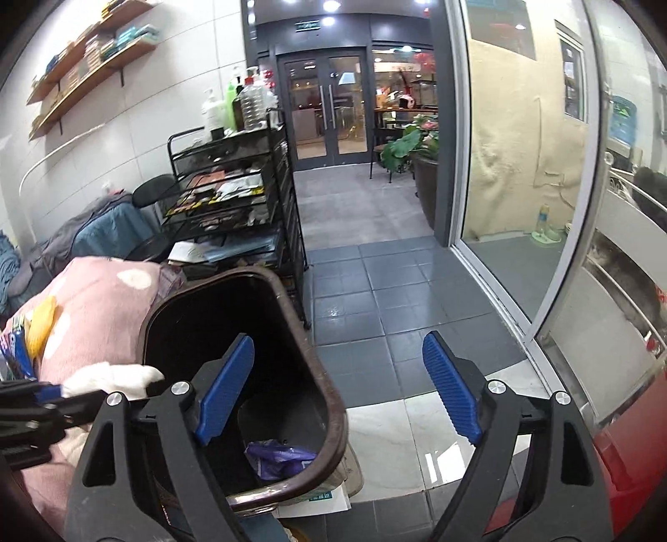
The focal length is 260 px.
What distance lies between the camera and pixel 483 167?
1183 millimetres

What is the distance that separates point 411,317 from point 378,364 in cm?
29.4

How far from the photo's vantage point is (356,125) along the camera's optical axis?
147.96 inches

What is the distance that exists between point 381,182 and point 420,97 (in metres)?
1.893

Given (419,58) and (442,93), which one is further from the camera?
(419,58)

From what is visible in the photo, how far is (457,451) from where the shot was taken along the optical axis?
0.575 metres

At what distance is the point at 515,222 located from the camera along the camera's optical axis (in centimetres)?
139.7

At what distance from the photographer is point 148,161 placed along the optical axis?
102.2 cm

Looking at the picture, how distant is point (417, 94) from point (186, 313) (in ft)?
14.543

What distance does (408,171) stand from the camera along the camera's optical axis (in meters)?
3.492

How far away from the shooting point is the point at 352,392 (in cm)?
84.8

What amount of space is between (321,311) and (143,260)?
2.853ft

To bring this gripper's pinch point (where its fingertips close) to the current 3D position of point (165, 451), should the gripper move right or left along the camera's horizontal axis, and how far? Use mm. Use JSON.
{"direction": "left", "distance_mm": 46}

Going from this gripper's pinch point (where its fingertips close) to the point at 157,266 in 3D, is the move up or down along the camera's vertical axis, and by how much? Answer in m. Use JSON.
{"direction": "up", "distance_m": 0.043}

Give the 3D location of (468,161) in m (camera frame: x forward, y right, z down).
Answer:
(1.154, 0.692, -0.579)

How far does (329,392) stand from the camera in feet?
0.634

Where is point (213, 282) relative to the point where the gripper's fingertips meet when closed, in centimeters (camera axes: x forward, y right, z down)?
(21.4, -18.3, -1.9)

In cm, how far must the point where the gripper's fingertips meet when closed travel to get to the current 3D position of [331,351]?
93.2

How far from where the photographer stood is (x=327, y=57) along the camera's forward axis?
305.1cm

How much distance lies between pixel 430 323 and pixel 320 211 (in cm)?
170.0

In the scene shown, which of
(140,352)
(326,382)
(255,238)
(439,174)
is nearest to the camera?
(326,382)

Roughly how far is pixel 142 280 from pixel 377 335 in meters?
0.905

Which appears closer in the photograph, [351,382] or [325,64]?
[351,382]

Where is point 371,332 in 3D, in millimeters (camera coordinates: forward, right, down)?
(1078, 142, 267)

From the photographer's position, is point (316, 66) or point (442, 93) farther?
point (316, 66)

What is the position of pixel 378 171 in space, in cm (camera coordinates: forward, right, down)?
(355.8, 59.5, -144.6)

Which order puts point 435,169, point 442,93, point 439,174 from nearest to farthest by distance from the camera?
point 442,93 → point 439,174 → point 435,169
